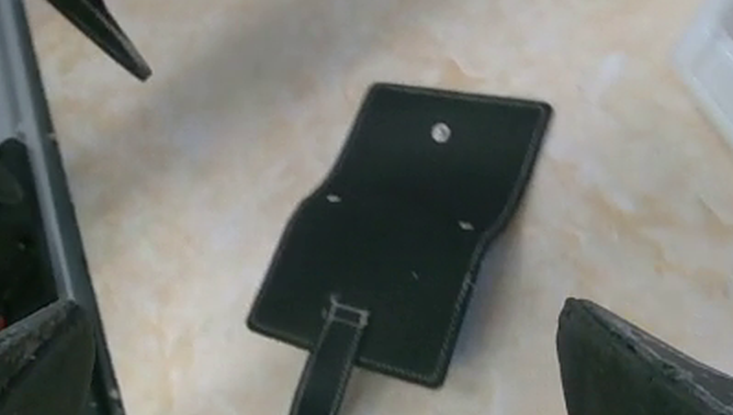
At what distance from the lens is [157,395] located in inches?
16.82

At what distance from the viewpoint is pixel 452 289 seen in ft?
1.140

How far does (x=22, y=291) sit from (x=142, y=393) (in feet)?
0.377

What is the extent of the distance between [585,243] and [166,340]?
23.0 cm

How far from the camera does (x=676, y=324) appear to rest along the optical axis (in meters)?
0.332

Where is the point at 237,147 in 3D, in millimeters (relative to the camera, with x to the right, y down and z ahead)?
(-77, -35, 471)

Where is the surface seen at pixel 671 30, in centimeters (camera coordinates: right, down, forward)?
(14.6, -8.5, 38.4)

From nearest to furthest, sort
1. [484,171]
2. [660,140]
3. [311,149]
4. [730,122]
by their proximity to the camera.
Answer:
[730,122] → [660,140] → [484,171] → [311,149]

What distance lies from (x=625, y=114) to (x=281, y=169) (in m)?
0.186

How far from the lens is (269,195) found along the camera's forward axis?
44.7 cm

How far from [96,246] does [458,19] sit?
25.7cm

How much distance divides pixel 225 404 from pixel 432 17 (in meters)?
0.239

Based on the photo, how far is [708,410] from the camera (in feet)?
0.306

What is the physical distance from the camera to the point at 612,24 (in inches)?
15.69

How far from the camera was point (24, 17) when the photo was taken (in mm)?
626

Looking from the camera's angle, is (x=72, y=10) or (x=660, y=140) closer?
(x=72, y=10)

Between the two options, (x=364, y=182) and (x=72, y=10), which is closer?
(x=72, y=10)

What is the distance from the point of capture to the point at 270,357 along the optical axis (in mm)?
406

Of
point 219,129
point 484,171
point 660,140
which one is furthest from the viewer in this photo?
point 219,129

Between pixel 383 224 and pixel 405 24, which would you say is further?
pixel 405 24

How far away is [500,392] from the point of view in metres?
0.352

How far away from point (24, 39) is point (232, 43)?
20.8 centimetres

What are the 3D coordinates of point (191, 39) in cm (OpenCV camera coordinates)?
(-11.6, -11.1, 52.3)
